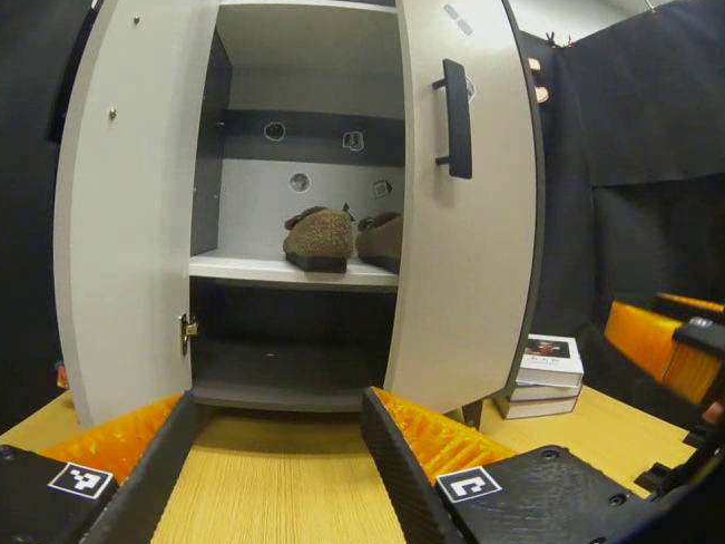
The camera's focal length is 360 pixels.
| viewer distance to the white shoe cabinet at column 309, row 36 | 54.4 centimetres |
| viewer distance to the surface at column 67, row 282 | 17.6 centimetres |
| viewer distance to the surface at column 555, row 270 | 122.6 centimetres |
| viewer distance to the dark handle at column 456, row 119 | 39.8 centimetres |
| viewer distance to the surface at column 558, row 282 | 123.8 centimetres |
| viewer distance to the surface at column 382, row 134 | 79.3 centimetres |
